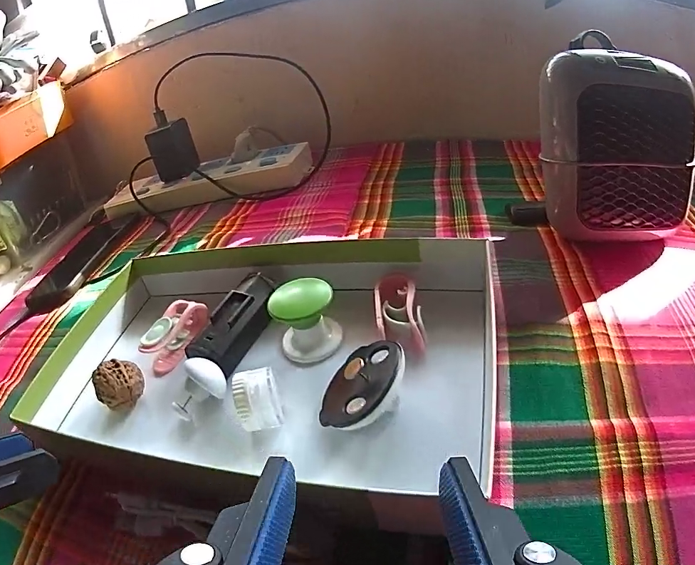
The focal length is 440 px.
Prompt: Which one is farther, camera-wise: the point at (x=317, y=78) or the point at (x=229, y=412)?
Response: point at (x=317, y=78)

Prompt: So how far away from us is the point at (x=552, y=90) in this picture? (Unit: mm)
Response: 230

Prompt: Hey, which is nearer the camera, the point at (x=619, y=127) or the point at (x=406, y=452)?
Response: point at (x=406, y=452)

